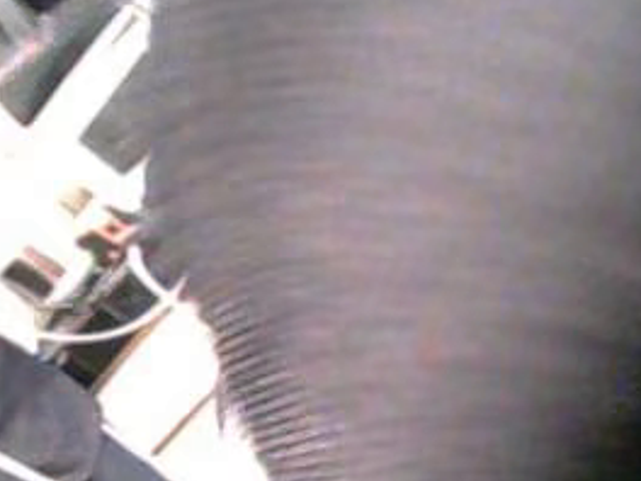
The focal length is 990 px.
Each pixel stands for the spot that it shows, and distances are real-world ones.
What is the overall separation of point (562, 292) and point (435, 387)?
0.011 metres

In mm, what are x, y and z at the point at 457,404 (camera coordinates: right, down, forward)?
(9, 10, 61)

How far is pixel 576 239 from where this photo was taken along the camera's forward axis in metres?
0.064

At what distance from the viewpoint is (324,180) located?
6.3 centimetres

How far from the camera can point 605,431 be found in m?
0.067

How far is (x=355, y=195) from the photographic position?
0.201ft

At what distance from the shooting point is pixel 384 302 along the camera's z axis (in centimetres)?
6.0

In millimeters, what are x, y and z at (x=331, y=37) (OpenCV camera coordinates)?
(1, -12, 63)

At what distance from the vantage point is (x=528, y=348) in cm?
6.4

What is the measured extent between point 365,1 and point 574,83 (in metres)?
0.014

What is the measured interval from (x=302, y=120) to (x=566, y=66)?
1.7cm

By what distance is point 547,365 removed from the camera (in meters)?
0.065

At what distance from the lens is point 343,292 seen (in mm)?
62

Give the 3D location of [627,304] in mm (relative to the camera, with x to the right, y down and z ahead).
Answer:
(21, 4, 66)

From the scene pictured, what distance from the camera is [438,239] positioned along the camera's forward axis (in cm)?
6.0
